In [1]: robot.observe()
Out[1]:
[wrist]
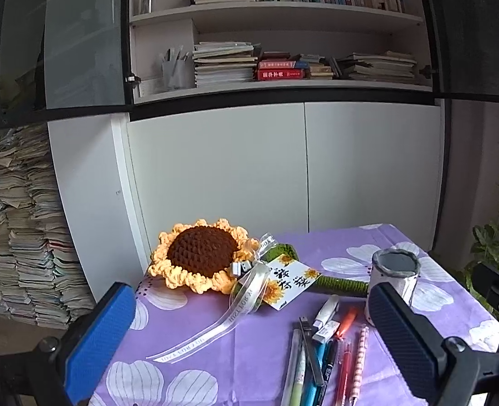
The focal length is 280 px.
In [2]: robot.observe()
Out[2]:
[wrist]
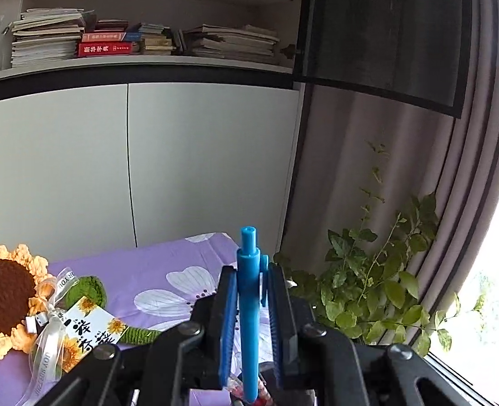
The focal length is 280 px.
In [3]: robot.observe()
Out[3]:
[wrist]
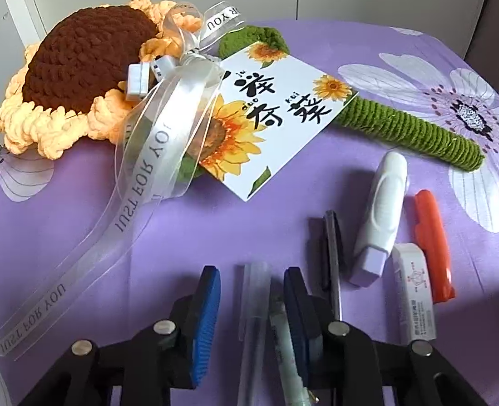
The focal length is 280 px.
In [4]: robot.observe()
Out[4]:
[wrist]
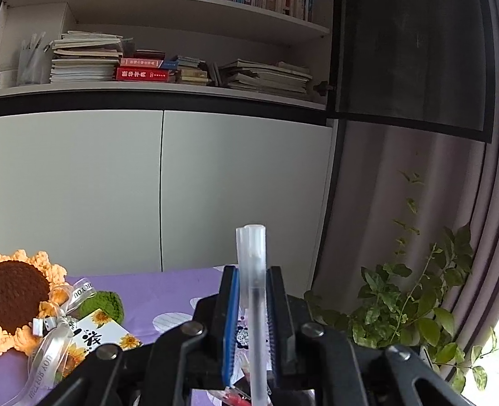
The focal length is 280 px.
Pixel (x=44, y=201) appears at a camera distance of 0.536 m.
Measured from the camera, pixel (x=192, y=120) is 0.649 m away.
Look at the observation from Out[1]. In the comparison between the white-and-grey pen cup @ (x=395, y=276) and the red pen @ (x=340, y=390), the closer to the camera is the red pen.
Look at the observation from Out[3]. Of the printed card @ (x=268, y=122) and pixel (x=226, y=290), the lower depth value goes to pixel (x=226, y=290).
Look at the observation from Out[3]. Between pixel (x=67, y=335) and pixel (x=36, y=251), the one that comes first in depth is pixel (x=67, y=335).
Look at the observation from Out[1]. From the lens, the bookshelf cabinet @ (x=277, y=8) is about 0.701 m away.
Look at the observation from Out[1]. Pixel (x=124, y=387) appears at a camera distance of 0.265 m.
